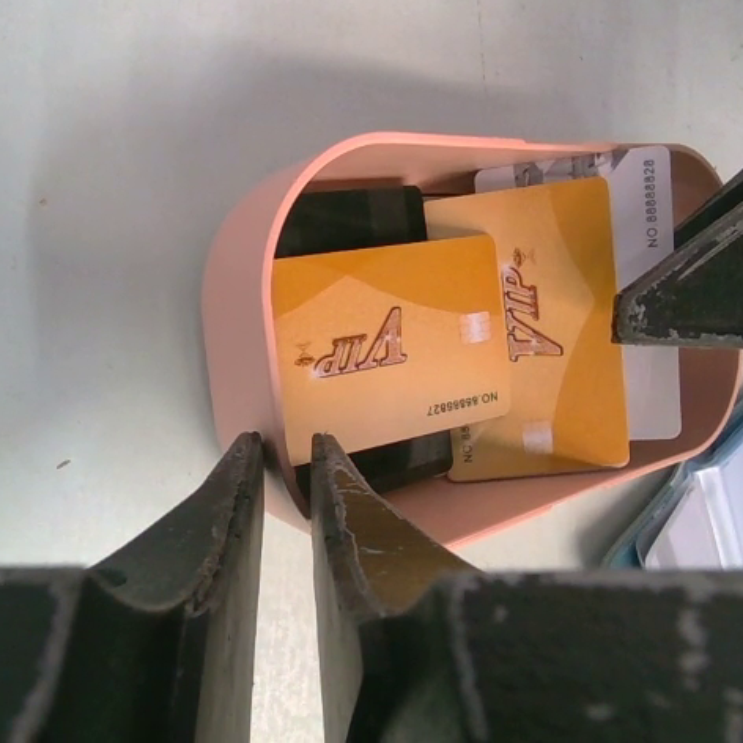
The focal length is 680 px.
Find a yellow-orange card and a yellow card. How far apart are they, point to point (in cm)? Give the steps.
Yellow-orange card: pixel (389, 310), depth ≈ 18.5 cm
Yellow card: pixel (561, 435), depth ≈ 20.1 cm
Offset in the image plane ≈ 6.4 cm
Depth offset = 20.1 − 18.5 = 1.6 cm
Straight-line distance = √(offset in the image plane² + depth offset²) = √(6.4² + 1.6²) = 6.6 cm
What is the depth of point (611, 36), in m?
0.262
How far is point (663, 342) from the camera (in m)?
0.173
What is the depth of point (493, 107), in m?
0.231
